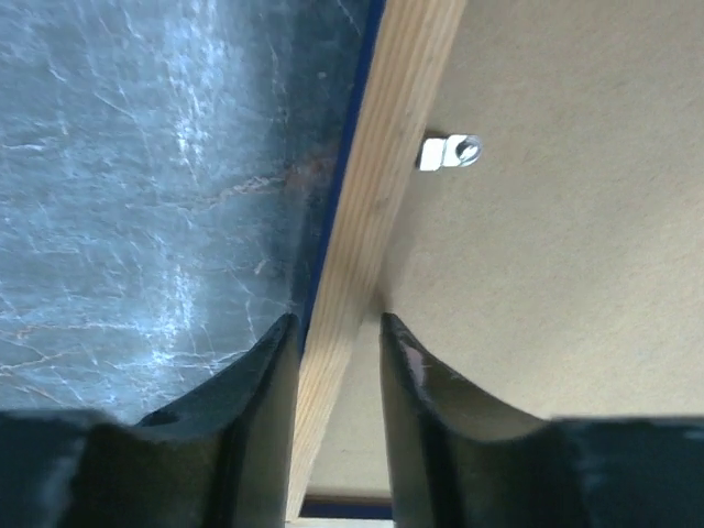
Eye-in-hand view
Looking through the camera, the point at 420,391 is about 9cm away.
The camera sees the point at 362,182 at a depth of 12cm.
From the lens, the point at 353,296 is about 14cm away.
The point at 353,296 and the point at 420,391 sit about 6cm from each other.
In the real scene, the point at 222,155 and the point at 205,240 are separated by 3cm, point to point.
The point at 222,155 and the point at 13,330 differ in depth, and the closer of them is the point at 222,155.
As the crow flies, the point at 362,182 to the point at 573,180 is 6cm.
